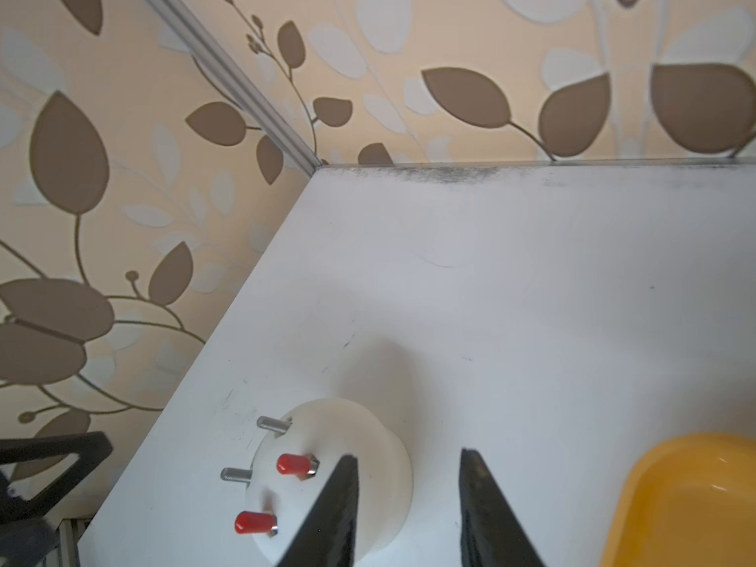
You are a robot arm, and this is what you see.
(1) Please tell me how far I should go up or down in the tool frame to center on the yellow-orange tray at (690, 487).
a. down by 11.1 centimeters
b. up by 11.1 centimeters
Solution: a.
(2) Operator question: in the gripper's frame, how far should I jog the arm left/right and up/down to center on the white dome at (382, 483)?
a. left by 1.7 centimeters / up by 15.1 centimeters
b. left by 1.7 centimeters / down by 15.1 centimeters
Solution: b.
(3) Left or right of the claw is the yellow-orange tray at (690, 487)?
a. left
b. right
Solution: b.
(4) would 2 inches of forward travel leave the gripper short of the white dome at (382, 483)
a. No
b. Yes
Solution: b.
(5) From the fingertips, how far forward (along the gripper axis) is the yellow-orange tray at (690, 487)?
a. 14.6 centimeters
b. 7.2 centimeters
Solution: b.
